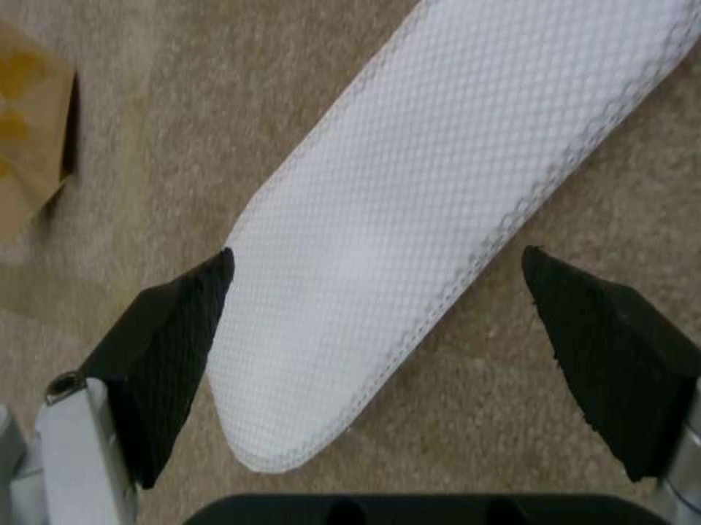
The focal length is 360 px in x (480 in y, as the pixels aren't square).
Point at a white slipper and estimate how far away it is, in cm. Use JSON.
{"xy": [488, 97], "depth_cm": 14.8}
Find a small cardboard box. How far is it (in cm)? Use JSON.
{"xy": [35, 77], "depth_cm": 31.6}
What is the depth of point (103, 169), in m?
0.314
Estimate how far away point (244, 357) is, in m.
0.206
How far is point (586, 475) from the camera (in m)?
0.130
